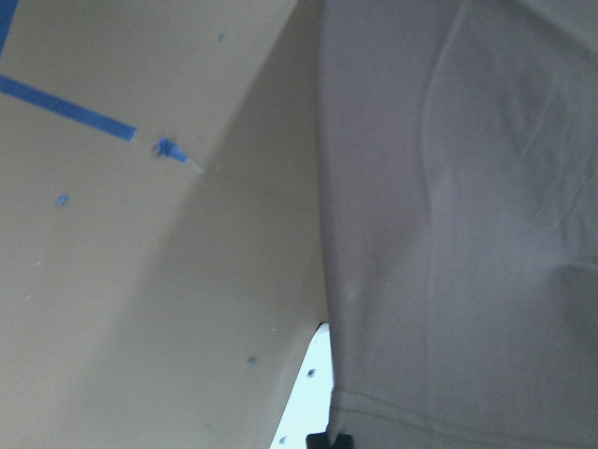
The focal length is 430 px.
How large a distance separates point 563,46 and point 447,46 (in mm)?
98

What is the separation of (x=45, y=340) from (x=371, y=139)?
0.895 feet

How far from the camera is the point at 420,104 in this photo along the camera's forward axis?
0.317m

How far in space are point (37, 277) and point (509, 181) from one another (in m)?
0.351

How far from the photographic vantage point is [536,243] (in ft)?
1.103

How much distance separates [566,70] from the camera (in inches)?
13.34

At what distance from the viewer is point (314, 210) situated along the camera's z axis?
333mm

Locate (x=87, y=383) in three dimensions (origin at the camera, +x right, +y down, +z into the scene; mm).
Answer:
(-158, 116, 322)

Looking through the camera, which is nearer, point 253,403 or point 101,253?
point 101,253

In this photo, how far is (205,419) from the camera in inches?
13.72

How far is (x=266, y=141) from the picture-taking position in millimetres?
315

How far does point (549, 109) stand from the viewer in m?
0.341

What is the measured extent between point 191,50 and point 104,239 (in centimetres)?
14.3

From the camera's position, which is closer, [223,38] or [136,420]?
[223,38]

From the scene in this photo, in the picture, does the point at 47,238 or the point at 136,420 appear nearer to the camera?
the point at 47,238

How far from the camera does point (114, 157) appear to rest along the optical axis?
29.5 centimetres

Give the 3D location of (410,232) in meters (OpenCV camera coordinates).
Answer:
(0.079, 0.004, 0.310)

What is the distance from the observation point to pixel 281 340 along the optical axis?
34.9cm

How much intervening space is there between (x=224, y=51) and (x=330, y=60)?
7.3 cm

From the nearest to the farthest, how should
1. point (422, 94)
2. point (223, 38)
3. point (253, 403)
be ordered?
1. point (223, 38)
2. point (422, 94)
3. point (253, 403)

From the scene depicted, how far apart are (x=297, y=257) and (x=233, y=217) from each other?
0.059 m

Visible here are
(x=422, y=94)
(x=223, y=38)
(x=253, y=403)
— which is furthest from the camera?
(x=253, y=403)

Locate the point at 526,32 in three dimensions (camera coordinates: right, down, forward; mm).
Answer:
(174, -150, 333)
